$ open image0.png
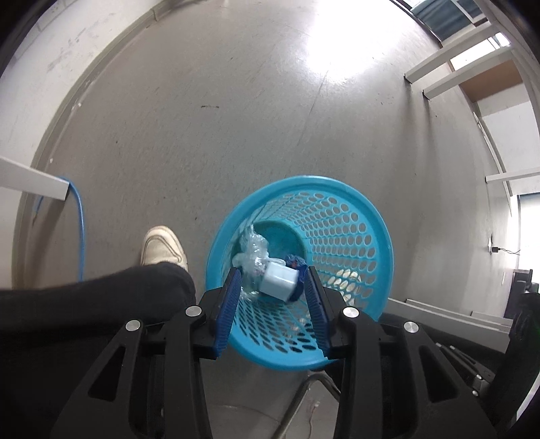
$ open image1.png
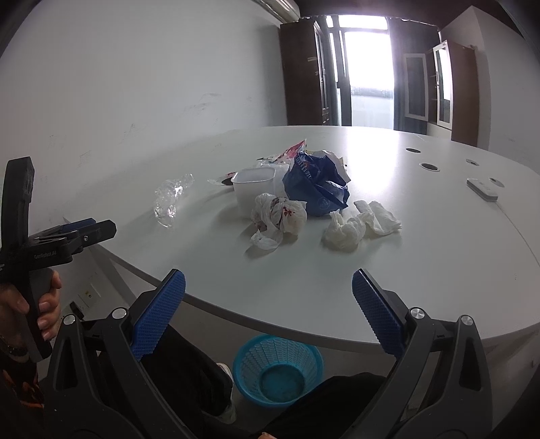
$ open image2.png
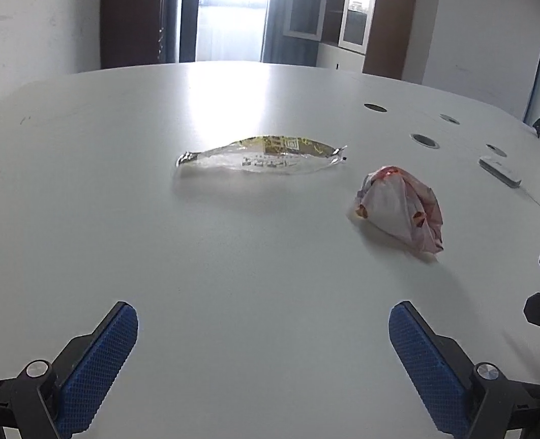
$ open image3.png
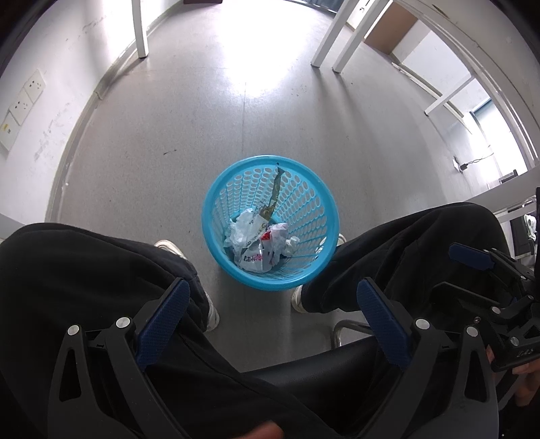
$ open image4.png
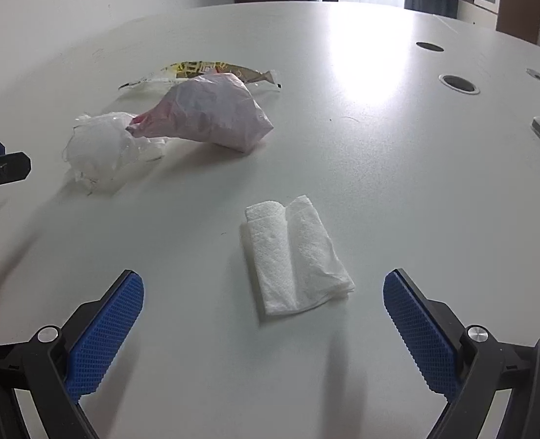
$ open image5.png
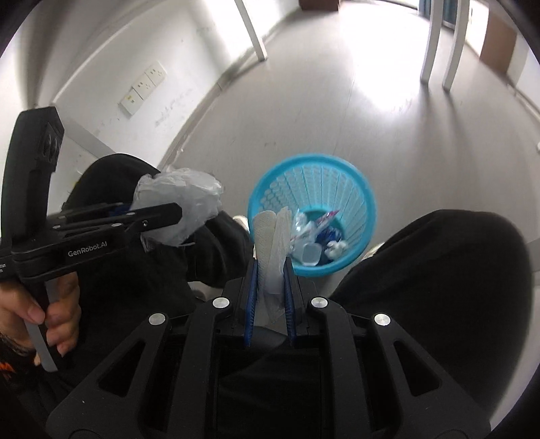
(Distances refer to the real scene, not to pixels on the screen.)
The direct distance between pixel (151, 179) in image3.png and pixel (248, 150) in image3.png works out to 33.3 cm.
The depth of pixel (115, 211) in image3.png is 50.3 cm.
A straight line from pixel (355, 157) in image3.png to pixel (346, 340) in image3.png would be 70.2 cm long.
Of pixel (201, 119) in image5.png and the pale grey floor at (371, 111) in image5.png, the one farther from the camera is pixel (201, 119) in image5.png.
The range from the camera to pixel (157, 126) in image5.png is 82.1 cm.
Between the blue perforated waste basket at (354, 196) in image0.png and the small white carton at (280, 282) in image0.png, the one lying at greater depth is the small white carton.
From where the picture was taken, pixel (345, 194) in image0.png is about 25.8 cm away.
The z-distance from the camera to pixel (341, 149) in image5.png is 73.8 cm.
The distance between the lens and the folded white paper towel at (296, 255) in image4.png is 16.9 cm.
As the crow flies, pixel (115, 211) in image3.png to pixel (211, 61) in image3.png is 79.4 cm.
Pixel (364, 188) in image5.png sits 41.1 cm from the camera.
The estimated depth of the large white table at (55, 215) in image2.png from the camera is 25.1 cm.
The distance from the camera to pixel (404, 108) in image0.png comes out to 64.6 cm.
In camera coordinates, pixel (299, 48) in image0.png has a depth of 52.2 cm.
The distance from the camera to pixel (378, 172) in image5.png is 67.3 cm.
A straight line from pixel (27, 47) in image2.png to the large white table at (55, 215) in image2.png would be 111.4 cm long.
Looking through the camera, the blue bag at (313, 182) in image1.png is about 29.3 cm away.
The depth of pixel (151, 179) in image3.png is 55.2 cm.
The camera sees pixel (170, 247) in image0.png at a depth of 37.4 cm.
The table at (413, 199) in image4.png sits 20.9 cm from the camera.
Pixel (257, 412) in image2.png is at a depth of 14.7 cm.
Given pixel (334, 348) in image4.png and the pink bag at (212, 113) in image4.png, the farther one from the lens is the pink bag at (212, 113) in image4.png.
